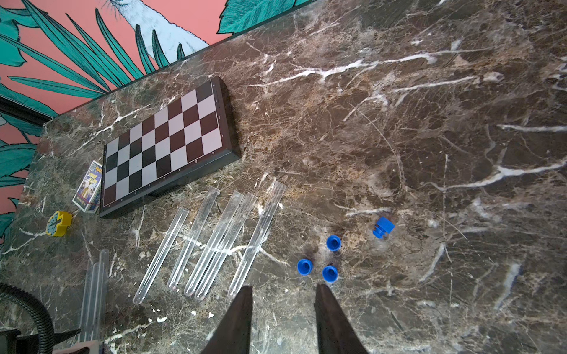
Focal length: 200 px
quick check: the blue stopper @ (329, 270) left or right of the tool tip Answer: Hmm, right.
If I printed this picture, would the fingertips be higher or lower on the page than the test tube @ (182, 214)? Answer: In the picture, the fingertips appear lower than the test tube @ (182, 214).
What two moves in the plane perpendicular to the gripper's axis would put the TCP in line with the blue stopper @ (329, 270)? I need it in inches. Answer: You'd move 2.1 in to the right and 3.6 in down.
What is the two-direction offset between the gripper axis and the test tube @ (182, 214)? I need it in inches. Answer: The alignment correction needed for the test tube @ (182, 214) in the gripper's frame is 6.4 in to the left and 4.0 in down.
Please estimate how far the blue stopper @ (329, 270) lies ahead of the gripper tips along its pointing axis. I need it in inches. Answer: Close to 3.7 in.
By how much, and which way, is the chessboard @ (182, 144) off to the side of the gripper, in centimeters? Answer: Close to 16.4 cm to the left.
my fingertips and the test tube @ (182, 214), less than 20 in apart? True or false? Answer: True.
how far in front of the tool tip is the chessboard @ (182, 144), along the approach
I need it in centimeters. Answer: Around 25.1 cm to go.
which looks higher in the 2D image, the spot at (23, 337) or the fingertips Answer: The fingertips are higher in the 2D image.
